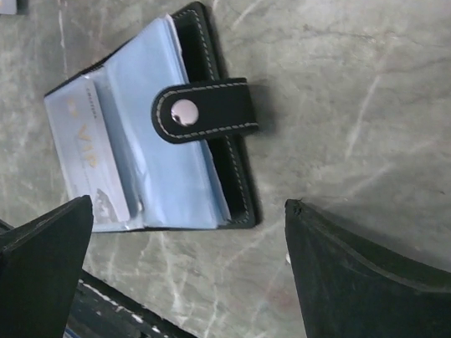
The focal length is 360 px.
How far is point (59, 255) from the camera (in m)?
0.115
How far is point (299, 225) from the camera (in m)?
0.123
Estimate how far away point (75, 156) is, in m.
0.236
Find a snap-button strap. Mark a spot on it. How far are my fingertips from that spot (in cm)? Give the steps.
Where the fingertips would meet: pixel (186, 205), depth ≈ 14.9 cm
Snap-button strap: pixel (204, 111), depth ≈ 13.4 cm
Ahead = object depth − fingertip depth = 13.4 − 14.9 = -1.5 cm
Right of the fingertips ≈ 0.7 cm
Down from the fingertips ≈ -3.6 cm
Total distance = √(ahead² + right² + down²) = √((-1.5)² + 0.7² + (-3.6)²) = 4.0 cm
